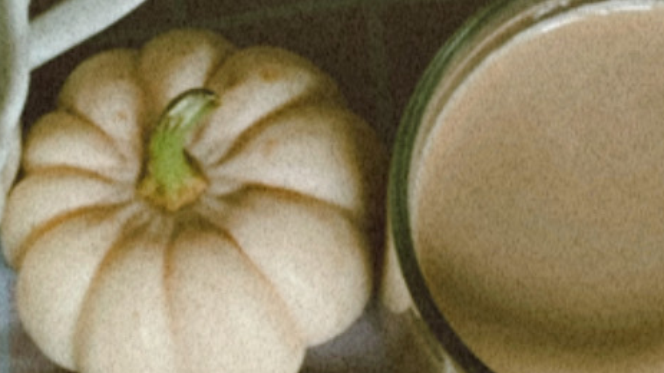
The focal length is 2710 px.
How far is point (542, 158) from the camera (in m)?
0.521
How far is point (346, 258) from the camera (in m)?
0.553
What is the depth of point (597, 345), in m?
0.514
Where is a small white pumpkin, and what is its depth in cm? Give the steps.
Pixel: (194, 218)
Edge pixels: (50, 353), (337, 86)
Size in pixels = sqrt((337 - 50)^2 + (353 - 86)^2) = 392 px
Real size ≈ 8.0 cm
Depth = focal length * real size / size in pixels = 2710 * 8.0 / 392 = 55.3 cm
